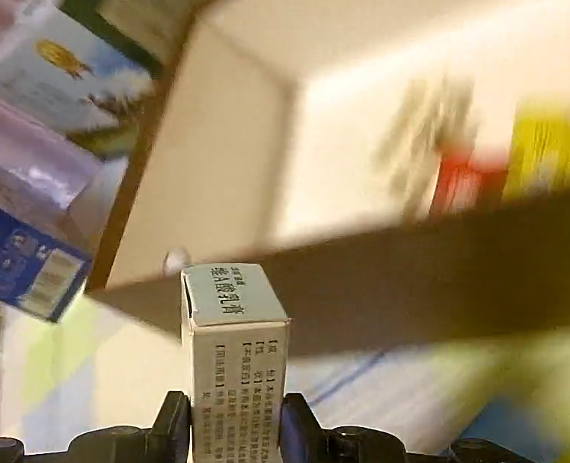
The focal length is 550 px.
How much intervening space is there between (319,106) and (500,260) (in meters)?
0.287

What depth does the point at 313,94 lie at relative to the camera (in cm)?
43.5

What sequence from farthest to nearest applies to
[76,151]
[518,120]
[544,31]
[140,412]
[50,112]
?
[76,151], [50,112], [140,412], [544,31], [518,120]

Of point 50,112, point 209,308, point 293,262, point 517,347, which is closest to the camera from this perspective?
point 209,308

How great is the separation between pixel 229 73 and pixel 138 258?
174 mm

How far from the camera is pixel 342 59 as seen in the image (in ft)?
1.380

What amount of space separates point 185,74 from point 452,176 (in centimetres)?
20.3

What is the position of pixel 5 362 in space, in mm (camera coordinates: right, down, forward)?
(-343, 159, 616)

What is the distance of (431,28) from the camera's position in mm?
375

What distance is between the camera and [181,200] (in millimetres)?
357

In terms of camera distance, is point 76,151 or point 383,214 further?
point 76,151

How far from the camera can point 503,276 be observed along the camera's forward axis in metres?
0.166

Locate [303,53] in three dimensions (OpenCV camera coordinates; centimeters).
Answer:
(1.6, -13.9, 42.3)

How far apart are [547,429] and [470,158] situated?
0.143 meters

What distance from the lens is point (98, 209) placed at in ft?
2.031

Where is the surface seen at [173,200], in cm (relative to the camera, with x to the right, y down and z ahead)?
(-7.0, -2.0, 35.2)

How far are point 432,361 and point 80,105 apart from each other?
0.431 metres

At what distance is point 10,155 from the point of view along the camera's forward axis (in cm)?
151.9

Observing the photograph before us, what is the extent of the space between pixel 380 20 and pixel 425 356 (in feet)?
0.786

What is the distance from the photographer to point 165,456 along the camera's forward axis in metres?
0.093

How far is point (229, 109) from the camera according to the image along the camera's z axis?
0.410m

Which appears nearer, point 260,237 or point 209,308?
point 209,308

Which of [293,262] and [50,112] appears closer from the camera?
[293,262]
